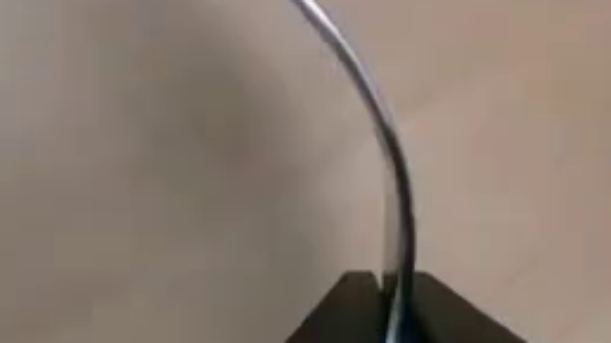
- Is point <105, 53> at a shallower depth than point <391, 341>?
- No
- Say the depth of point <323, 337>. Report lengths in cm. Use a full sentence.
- The depth at point <323, 337> is 8.1 centimetres.
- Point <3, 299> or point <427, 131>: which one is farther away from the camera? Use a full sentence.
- Of point <3, 299> and point <427, 131>, the one farther from the camera is point <427, 131>.
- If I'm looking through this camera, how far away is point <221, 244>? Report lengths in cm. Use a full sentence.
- The range from the camera to point <221, 244> is 11.3 centimetres.
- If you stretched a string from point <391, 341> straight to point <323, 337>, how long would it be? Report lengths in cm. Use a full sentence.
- The actual distance between point <391, 341> and point <323, 337> is close to 1.1 centimetres.
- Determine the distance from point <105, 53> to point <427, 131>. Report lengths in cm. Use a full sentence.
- The actual distance between point <105, 53> and point <427, 131> is close to 5.5 centimetres.
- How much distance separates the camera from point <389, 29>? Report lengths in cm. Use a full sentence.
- Seen from the camera, point <389, 29> lies at a depth of 13.0 centimetres.
